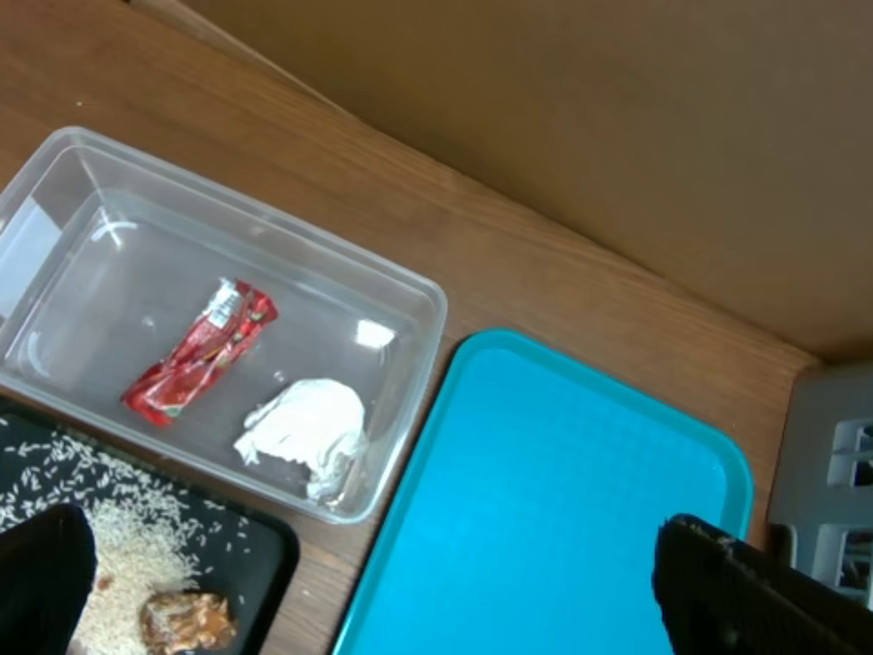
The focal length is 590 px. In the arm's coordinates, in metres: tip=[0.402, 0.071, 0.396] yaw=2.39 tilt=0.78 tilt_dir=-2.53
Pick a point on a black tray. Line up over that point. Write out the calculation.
Black tray: at (248, 552)
Spot straight below the gripper: (270, 518)
Offset right in the picture ~ -0.015 m
Offset up in the picture ~ -0.025 m
Picture right, in the arm's axes = (cos(yaw), sin(yaw)) = (cos(2.39), sin(2.39)) = (-0.731, 0.683)
Picture up, in the arm's axes = (-sin(yaw), cos(yaw)) = (-0.683, -0.731)
Move = offset right * picture right + offset up * picture up = -0.015 * (-0.731, 0.683) + (-0.025) * (-0.683, -0.731) = (0.028, 0.008) m
Target = tip + move = (0.402, 0.071) + (0.028, 0.008) = (0.430, 0.079) m
Length of the move = sqrt(0.028**2 + 0.008**2) = 0.029 m
Already lined up (within 0.02 m)? 0.029 >= 0.02, so no
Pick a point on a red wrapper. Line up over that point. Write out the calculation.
Red wrapper: at (239, 312)
Spot straight below the gripper: (270, 518)
Offset right in the picture ~ -0.036 m
Offset up in the picture ~ 0.160 m
Picture right, in the arm's axes = (cos(yaw), sin(yaw)) = (cos(2.39), sin(2.39)) = (-0.731, 0.683)
Picture up, in the arm's axes = (-sin(yaw), cos(yaw)) = (-0.683, -0.731)
Move = offset right * picture right + offset up * picture up = -0.036 * (-0.731, 0.683) + 0.160 * (-0.683, -0.731) = (-0.083, -0.142) m
Target = tip + move = (0.402, 0.071) + (-0.083, -0.142) = (0.319, -0.071) m
Length of the move = sqrt((-0.083)**2 + (-0.142)**2) = 0.164 m
Already lined up (within 0.02 m)? 0.164 >= 0.02, so no
